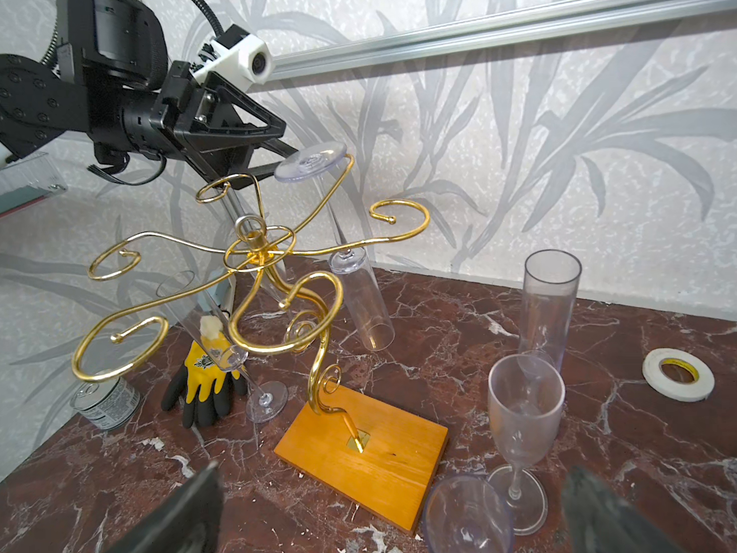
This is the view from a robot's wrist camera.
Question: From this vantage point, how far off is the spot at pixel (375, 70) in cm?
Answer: Roughly 55.9 cm.

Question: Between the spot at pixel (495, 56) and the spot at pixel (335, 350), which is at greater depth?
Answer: The spot at pixel (335, 350).

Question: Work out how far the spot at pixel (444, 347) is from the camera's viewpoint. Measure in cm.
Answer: Roughly 55.7 cm.

